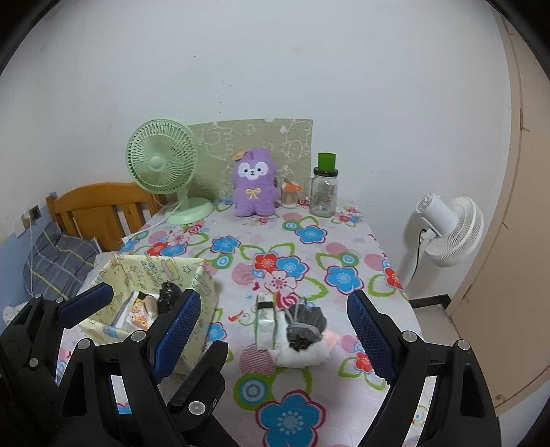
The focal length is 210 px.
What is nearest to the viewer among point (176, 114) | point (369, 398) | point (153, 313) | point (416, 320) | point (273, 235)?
point (369, 398)

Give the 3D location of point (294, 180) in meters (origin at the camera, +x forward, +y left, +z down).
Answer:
(0.723, -0.075, -0.192)

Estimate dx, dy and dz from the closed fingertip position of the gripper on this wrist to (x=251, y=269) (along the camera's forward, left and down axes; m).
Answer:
(0.305, 0.046, 0.034)

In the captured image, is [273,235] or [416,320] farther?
[273,235]

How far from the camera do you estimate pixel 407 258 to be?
34.51 inches

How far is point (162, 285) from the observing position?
0.327 meters

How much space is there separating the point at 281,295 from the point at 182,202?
1.440 feet

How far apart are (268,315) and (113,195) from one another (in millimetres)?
873

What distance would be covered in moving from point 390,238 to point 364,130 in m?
0.475

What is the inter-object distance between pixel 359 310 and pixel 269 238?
1.449 ft

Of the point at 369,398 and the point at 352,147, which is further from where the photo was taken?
the point at 352,147

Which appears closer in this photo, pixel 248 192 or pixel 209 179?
pixel 248 192

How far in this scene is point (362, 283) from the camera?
1.282 feet

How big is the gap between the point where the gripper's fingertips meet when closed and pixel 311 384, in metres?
0.199

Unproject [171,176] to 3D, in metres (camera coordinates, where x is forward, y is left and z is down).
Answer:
(0.502, 0.270, -0.158)

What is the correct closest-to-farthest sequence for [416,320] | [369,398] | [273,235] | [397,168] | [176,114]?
[369,398], [416,320], [273,235], [176,114], [397,168]

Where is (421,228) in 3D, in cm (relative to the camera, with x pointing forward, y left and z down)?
(78.5, -66.6, -3.2)

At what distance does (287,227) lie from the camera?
579 mm

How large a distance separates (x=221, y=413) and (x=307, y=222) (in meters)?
0.513

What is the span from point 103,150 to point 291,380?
1.030m

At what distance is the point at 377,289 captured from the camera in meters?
0.372

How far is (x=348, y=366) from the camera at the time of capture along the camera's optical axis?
247mm

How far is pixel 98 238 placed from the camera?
0.847 metres

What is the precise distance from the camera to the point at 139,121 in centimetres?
59.7

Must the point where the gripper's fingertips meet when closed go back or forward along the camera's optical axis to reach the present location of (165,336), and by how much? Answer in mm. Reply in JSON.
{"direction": "back", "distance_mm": 56}

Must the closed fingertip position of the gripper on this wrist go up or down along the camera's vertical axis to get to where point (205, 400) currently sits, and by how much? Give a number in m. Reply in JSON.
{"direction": "down", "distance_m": 0.036}

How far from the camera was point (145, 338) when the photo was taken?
0.227 ft
